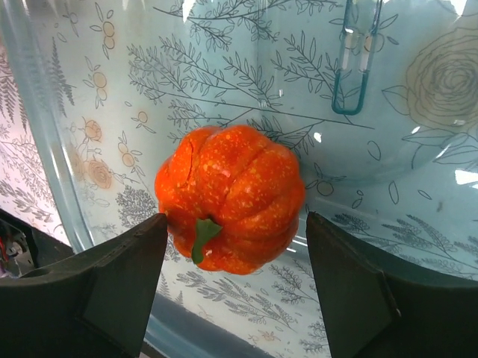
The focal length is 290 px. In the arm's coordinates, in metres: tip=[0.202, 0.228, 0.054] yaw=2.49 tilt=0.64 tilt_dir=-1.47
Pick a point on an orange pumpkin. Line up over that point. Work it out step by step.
Orange pumpkin: at (229, 188)
Spot straight below the gripper: (236, 219)
Error right in the image ~ 0.003 m
Error up in the image ~ 0.024 m
Image right, in the arm's axes = (cos(yaw), sin(yaw)) = (cos(2.49), sin(2.49)) = (-0.795, 0.606)
Image up, in the arm's axes = (-sin(yaw), cos(yaw)) = (-0.606, -0.795)
Move = error right * image right + error up * image up = 0.003 * (-0.795, 0.606) + 0.024 * (-0.606, -0.795) = (-0.017, -0.017) m
New position = tip + move = (0.202, 0.228) + (-0.017, -0.017) = (0.185, 0.211) m
Length of the move = sqrt((-0.017)**2 + (-0.017)**2) = 0.024 m
Lined up to begin with (within 0.02 m)? 0.024 >= 0.02, so no
